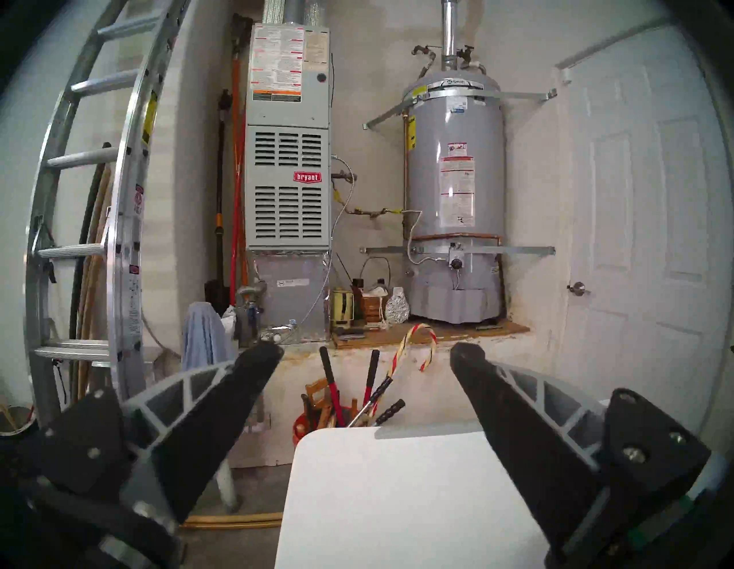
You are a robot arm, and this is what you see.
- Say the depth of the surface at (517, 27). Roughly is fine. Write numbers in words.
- One hundred forty-one centimetres.
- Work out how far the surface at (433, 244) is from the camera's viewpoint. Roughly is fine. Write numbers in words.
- One hundred fifty-three centimetres.
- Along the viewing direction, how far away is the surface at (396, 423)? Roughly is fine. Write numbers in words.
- One hundred thirty-eight centimetres.
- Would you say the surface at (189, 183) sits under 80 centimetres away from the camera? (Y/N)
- N.
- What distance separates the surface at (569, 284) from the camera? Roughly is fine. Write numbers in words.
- One hundred thirty-four centimetres.
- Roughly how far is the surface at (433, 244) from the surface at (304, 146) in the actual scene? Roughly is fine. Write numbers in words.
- Eighty-three centimetres.
